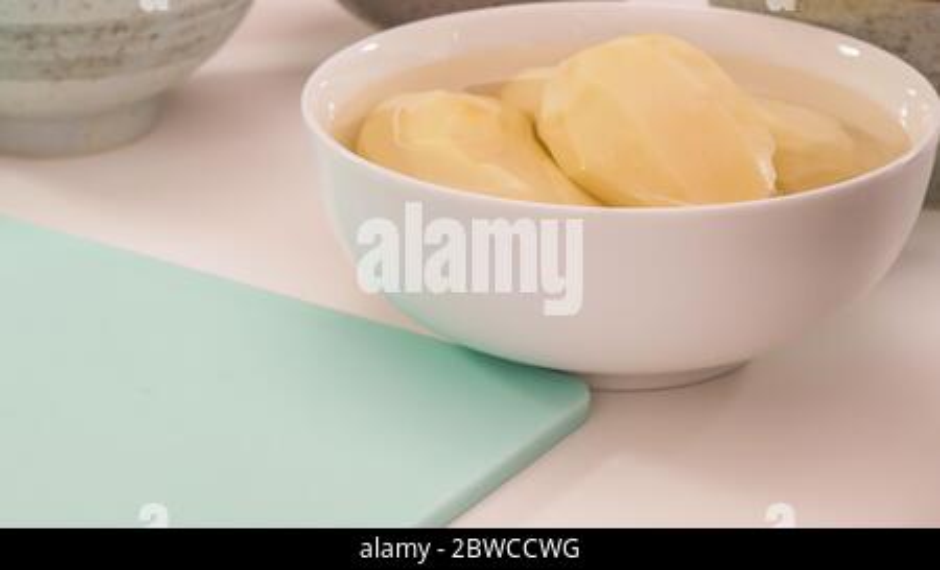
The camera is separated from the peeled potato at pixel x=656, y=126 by 27.6 inches.
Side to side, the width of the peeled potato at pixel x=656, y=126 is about 2.0 inches.
